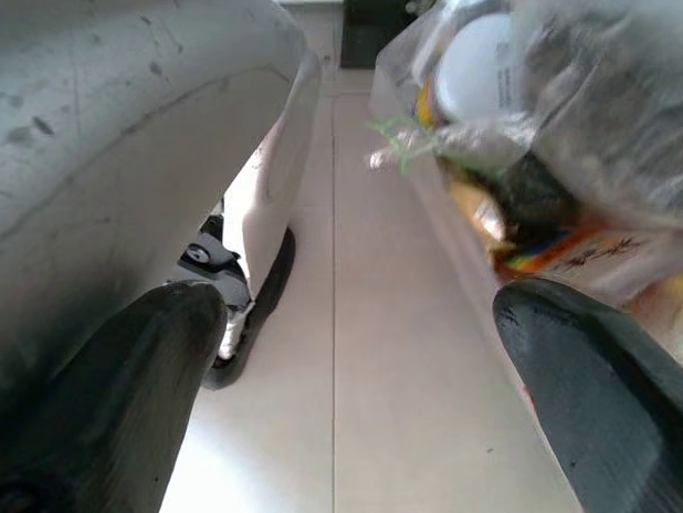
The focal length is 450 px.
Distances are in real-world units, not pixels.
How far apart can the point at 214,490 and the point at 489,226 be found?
0.443m

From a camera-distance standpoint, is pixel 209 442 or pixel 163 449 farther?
pixel 209 442

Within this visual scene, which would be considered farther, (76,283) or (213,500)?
(213,500)

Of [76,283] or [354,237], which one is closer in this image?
[76,283]

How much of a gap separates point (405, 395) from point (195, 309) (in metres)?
0.473

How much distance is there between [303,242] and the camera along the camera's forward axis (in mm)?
552

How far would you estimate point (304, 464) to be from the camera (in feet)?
1.702

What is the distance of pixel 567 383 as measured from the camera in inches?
3.02

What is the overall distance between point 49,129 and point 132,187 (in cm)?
1.6

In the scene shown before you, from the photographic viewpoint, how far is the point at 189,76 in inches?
3.53

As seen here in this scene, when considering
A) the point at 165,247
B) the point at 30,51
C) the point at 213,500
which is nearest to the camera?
the point at 30,51

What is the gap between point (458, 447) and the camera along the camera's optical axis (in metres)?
0.514

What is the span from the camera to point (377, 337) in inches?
20.96

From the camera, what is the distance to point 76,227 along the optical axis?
6.9cm

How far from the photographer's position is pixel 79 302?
0.071 metres

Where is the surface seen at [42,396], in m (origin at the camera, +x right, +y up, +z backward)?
(-0.040, -0.019, -0.060)

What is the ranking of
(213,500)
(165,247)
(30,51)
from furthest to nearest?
(213,500) → (165,247) → (30,51)

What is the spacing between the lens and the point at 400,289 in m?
0.540

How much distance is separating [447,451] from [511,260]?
315 mm

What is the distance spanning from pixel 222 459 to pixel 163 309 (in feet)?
1.665

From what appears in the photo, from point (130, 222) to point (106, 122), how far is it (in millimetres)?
18

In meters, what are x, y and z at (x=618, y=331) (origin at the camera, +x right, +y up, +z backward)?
(0.043, -0.012, -0.069)

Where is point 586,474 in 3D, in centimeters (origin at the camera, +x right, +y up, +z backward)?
(4.1, -3.6, -7.4)
